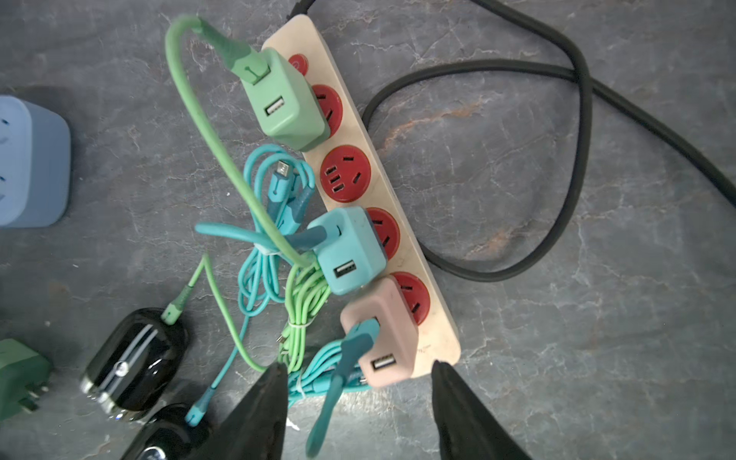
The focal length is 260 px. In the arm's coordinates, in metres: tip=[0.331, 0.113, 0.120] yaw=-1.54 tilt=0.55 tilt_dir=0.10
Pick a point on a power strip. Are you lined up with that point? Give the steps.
Power strip: at (440, 342)
Where the gripper would land: (362, 367)
Offset right in the image ≈ 0.048 m
Offset up in the image ≈ -0.012 m (measured in the arm's xy plane; from this camera angle, the point appears above the landing spot)
Image right, in the arm's axes = (cos(yaw), sin(yaw)) = (cos(-1.54), sin(-1.54)) = (0.031, -1.000)
Image up, in the arm's axes = (-sin(yaw), cos(yaw)) = (1.000, 0.031)
Move = offset right × image right + offset up × image up = 0.048 × (0.031, -1.000) + (-0.012) × (1.000, 0.031) = (-0.011, -0.048) m
New position = tip + move = (0.331, 0.113) + (-0.011, -0.048) = (0.320, 0.065) m
Distance to move = √((-0.011)² + (-0.048)²) = 0.049 m
Lined up (within 0.02 m)? 0.049 ≥ 0.02, so no
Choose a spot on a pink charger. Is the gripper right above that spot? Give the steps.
Pink charger: at (382, 331)
Where the gripper would land: (362, 367)
Offset right in the image ≈ 0.008 m
Offset up in the image ≈ 0.007 m
Image right, in the arm's axes = (cos(yaw), sin(yaw)) = (cos(-1.54), sin(-1.54)) = (0.031, -1.000)
Image up, in the arm's axes = (-sin(yaw), cos(yaw)) = (1.000, 0.031)
Move = offset right × image right + offset up × image up = 0.008 × (0.031, -1.000) + 0.007 × (1.000, 0.031) = (0.007, -0.008) m
New position = tip + move = (0.331, 0.113) + (0.007, -0.008) = (0.338, 0.105) m
Distance to move = √(0.007² + (-0.008)²) = 0.011 m
Lined up (within 0.02 m)? 0.011 < 0.02, so yes
